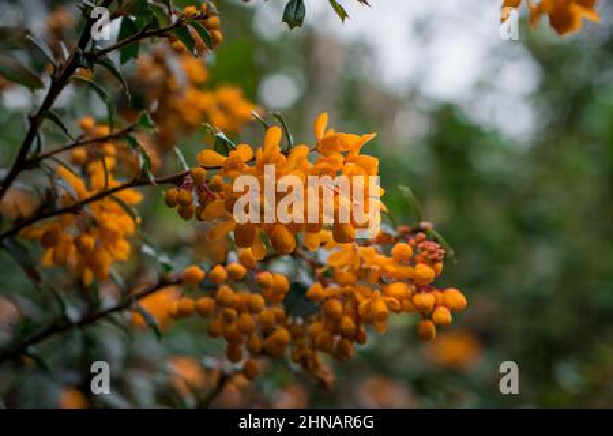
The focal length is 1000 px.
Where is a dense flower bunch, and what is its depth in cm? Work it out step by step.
Location: (335, 281)
Edge pixels: (166, 199), (447, 324)
Size in the image = sqrt((447 - 166)^2 + (324 - 199)^2) = 308 px
Physical size ≈ 8.0 cm
Distance = focal length * physical size / size in the image = 1000 * 8.0 / 308 = 26.0 cm
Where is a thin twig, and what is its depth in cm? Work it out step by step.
Location: (81, 145)
Edge pixels: (25, 164), (136, 126)
Size in the image = sqrt((136 - 25)^2 + (164 - 126)^2) = 117 px
Physical size ≈ 3.2 cm
Distance = focal length * physical size / size in the image = 1000 * 3.2 / 117 = 27.4 cm
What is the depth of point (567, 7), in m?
0.221
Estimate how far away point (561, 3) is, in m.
0.221
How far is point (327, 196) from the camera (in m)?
0.231
